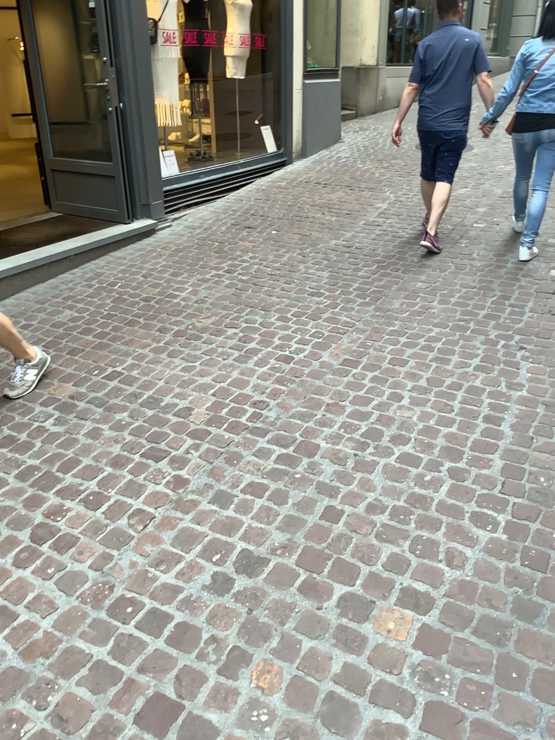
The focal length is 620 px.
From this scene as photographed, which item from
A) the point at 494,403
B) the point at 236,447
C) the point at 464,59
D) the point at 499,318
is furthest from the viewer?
the point at 464,59

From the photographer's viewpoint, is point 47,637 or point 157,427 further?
point 157,427

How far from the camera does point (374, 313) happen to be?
3.73 meters

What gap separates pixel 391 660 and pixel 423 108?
151 inches

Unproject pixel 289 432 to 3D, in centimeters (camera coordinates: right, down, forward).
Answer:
(5, 27, 269)

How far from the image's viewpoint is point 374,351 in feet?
10.8

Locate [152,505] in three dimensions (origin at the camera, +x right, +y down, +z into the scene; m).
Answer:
(-0.47, 0.51, 2.32)

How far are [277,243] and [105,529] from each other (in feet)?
10.5

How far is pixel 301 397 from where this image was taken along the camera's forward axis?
2931mm

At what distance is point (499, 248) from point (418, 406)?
234 centimetres

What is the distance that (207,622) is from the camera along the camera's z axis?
185cm

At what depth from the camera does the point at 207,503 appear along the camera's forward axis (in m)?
2.33

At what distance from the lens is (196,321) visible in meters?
3.69

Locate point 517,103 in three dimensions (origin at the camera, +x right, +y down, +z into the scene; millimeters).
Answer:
(1578, -1758, 4057)

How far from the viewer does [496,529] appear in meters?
2.12

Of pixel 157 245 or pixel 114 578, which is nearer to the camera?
pixel 114 578

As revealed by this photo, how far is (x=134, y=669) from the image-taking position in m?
1.73

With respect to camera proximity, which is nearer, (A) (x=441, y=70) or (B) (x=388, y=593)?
(B) (x=388, y=593)

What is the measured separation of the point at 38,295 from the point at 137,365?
4.17 feet

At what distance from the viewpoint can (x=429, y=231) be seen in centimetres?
467

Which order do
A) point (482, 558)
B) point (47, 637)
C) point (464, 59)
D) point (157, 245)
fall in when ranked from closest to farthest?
point (47, 637) → point (482, 558) → point (464, 59) → point (157, 245)

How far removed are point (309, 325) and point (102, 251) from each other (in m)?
2.10

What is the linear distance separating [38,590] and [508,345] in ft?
8.20
